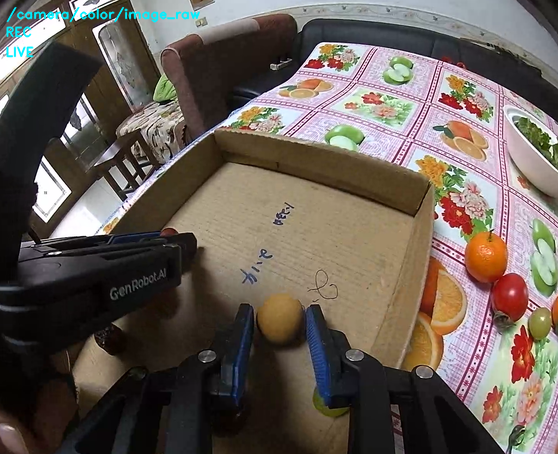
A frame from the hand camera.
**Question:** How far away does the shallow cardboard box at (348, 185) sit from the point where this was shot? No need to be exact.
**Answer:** 18 cm.

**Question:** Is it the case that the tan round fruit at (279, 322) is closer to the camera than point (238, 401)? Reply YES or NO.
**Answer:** NO.

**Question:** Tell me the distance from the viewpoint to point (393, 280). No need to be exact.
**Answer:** 13 cm.

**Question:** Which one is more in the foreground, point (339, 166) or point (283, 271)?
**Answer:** Point (283, 271).

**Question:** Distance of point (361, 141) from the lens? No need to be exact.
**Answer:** 23 cm.

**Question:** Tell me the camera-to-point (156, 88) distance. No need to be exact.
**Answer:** 191 cm.

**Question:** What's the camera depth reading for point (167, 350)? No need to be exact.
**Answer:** 13 cm.

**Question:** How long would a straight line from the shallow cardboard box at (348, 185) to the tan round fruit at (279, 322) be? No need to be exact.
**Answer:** 12 cm.

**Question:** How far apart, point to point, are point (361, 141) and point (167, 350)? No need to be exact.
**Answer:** 26 cm.

